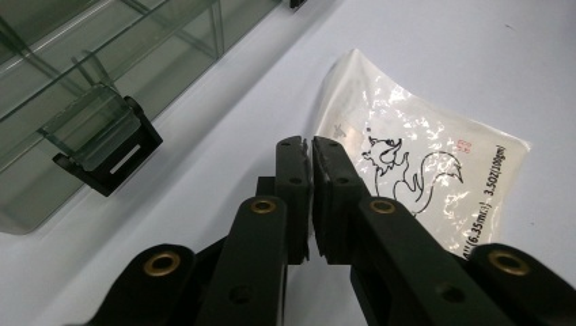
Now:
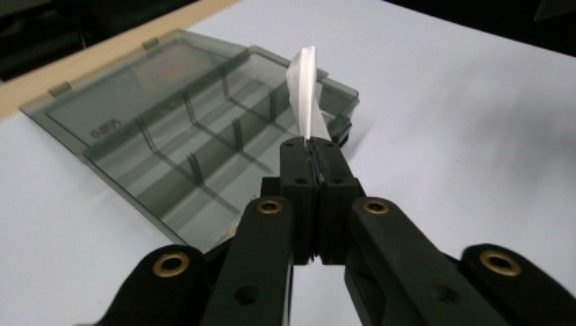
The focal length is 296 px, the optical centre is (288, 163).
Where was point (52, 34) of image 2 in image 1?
out of view
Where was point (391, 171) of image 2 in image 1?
[399, 39]
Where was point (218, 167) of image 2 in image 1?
[62, 20]
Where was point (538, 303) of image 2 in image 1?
on the gripper
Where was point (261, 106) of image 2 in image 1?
out of view
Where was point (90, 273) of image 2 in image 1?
out of view
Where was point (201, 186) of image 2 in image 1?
[23, 56]
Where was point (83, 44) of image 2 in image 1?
out of view
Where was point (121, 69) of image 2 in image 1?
out of view
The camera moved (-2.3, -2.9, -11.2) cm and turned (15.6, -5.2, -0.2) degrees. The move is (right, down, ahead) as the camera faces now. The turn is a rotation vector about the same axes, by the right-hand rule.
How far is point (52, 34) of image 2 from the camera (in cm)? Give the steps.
Same point in image 1: out of view, so can't triangulate
Depth by eye ≈ 151.4 cm
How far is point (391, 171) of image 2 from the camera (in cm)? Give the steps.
Same point in image 1: (399, 39)
Lens distortion: small
With the camera's turn undone = (399, 39) rotated by (-15.6, 5.2, 0.2) degrees = (422, 124)
Parallax in y = 124 - 171 = -47 px
Pixels from centre = 124 - 163 = -39 px
Depth = (focal length · move down - pixels from centre · move ahead) / parallax = (296 · (-2.9) - (-39) · (-11.2)) / (-47) = (-858.4 - 436.8) / (-47) = -1295.2 / (-47) = 27.6 cm
